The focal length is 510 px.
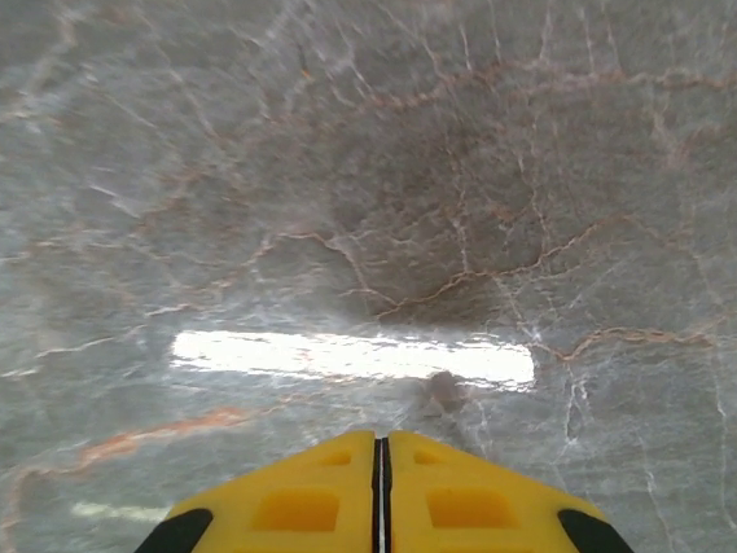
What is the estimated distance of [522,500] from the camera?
2.60 inches

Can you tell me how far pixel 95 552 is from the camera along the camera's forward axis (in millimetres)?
157

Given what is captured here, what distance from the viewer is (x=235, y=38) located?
99 mm

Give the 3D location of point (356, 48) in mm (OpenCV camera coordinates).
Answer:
(-2, -44, 97)

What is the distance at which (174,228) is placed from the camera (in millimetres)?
116

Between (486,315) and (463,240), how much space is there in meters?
0.019

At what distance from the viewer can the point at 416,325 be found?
11.7 centimetres

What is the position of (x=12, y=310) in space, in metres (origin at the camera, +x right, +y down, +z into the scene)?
(-0.090, 0.008, 0.129)

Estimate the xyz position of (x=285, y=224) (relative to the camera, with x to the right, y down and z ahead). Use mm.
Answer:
(-18, -11, 112)

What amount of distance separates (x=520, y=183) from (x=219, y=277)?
70 mm

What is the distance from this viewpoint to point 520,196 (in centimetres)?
10.3

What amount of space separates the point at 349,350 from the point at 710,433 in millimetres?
88

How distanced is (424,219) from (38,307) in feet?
0.324

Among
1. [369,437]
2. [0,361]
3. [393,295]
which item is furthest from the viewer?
[0,361]

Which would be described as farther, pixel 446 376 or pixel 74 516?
pixel 74 516

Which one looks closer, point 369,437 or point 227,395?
point 369,437

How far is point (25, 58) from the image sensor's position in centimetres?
10.6

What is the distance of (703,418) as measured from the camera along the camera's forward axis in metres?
0.116

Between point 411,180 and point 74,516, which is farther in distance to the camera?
point 74,516

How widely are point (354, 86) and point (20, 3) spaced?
2.76 inches

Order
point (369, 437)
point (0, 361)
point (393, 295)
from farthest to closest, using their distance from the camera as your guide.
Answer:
point (0, 361)
point (393, 295)
point (369, 437)

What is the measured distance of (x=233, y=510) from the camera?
0.213ft

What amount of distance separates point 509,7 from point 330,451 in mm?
85
